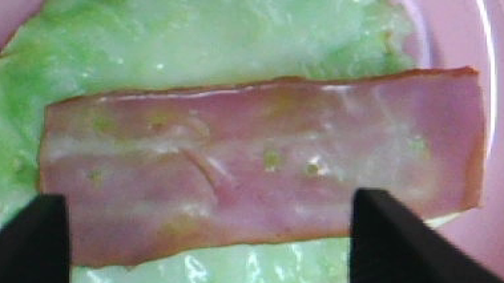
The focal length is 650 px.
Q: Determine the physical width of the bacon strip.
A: approx. 4.3 cm
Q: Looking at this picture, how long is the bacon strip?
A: approx. 11.7 cm
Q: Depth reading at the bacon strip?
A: approx. 16.8 cm
